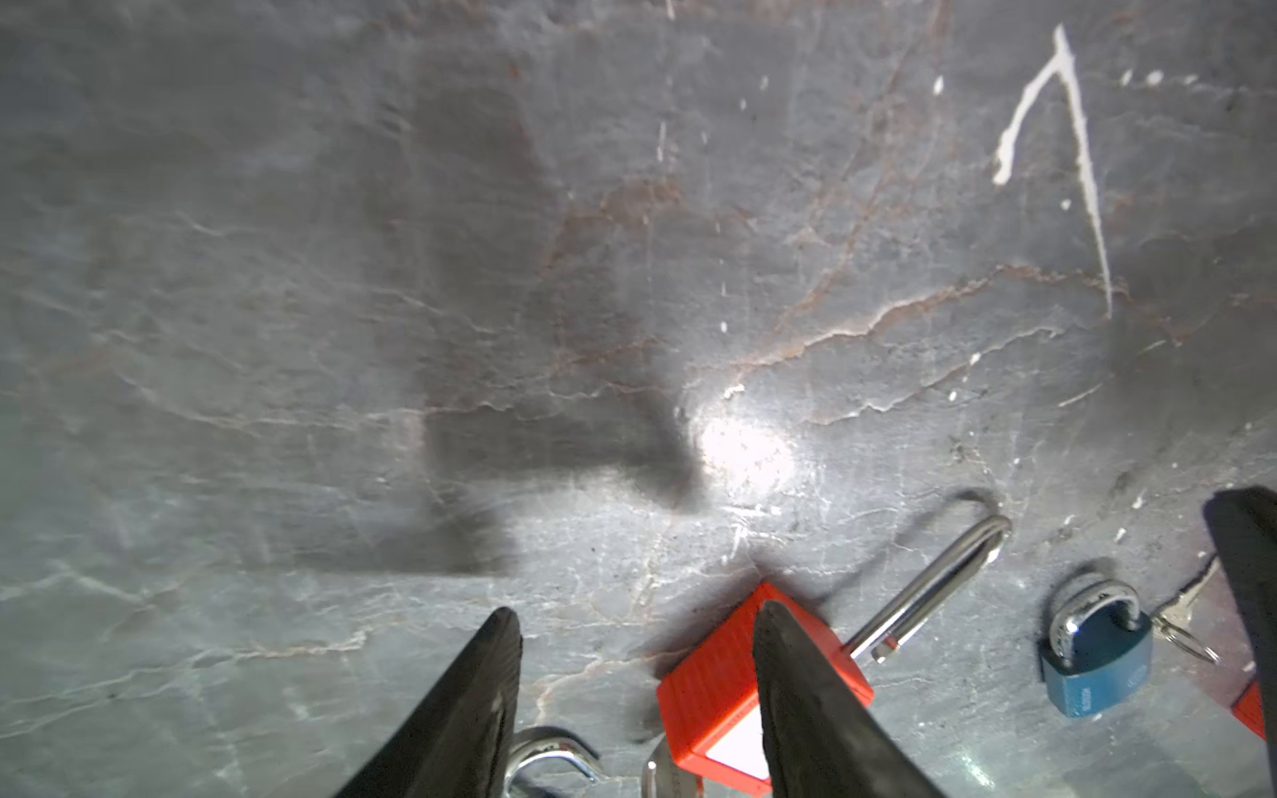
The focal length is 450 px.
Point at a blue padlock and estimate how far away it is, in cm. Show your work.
Position in the image: (1095, 664)
Opposite edges: (1069, 594), (1121, 701)
Size in the image = √((1121 − 1069)² + (701 − 594)²) = 119 px
Actual size ≈ 4.6 cm
Depth = focal length × actual size / size in the image = 450 × 4.6 / 119 = 17.4 cm
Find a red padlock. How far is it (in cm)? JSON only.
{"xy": [712, 680], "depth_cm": 12.1}
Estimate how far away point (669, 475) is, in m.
0.10
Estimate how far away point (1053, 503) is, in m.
0.14
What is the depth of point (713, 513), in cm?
11.2
